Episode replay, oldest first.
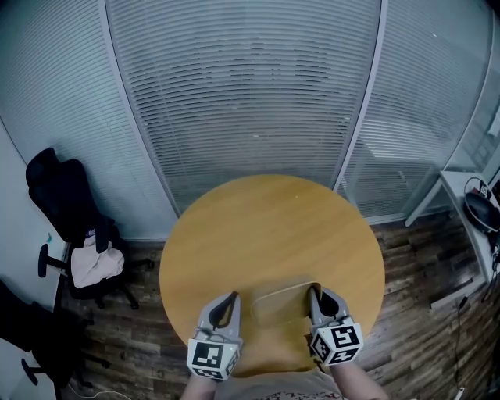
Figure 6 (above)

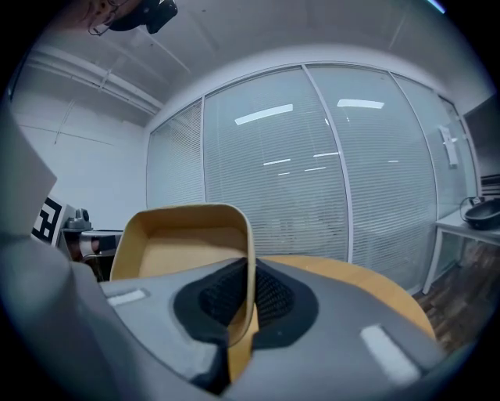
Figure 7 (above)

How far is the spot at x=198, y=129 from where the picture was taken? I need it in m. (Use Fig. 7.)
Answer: 1.072 m.
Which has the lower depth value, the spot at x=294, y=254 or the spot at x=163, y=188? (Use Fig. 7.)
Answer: The spot at x=294, y=254.
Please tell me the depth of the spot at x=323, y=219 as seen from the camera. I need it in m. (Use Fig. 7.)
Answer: 0.728 m.
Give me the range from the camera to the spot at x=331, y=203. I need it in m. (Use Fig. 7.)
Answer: 0.711 m.
